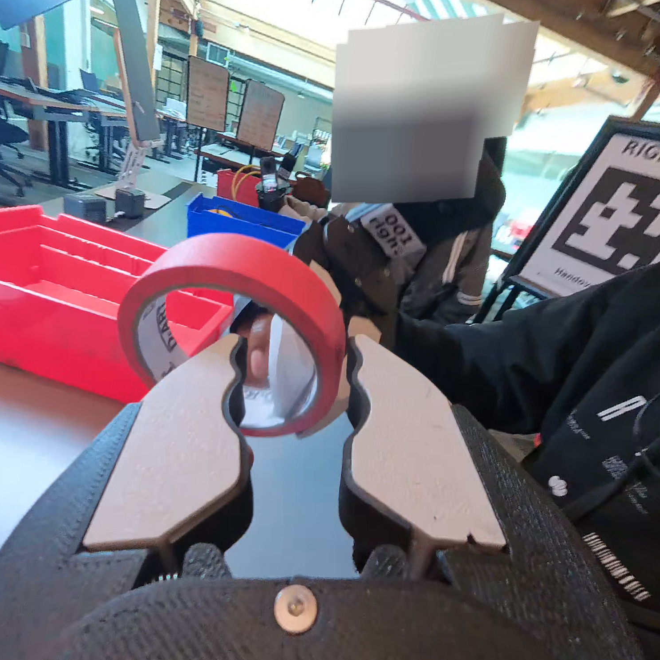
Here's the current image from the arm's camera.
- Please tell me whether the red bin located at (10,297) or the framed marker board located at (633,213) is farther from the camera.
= framed marker board
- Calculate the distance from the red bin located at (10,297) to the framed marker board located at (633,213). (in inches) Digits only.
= 35.0
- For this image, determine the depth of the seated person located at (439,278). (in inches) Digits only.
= 45.5
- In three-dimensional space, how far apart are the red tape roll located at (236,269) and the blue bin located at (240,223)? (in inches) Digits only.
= 26.6
